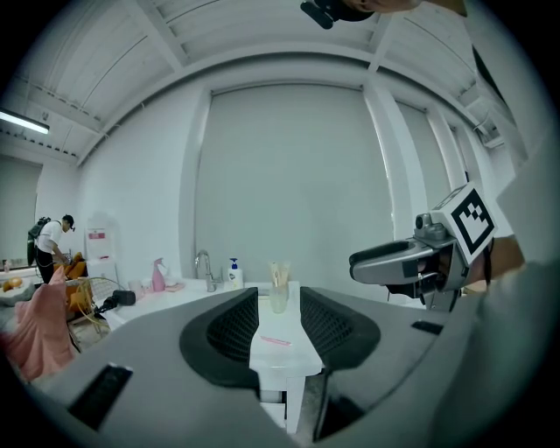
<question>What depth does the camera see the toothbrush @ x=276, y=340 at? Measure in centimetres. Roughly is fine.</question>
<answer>36</answer>
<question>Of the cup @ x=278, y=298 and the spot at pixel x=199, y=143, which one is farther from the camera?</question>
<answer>spot at pixel x=199, y=143</answer>
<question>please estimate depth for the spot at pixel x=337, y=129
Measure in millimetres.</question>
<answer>896</answer>
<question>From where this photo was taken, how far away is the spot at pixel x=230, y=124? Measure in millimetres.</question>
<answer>946</answer>
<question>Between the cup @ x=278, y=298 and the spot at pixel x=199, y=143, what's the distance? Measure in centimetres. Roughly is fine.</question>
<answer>129</answer>
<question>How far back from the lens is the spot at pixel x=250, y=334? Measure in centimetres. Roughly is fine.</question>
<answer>8</answer>
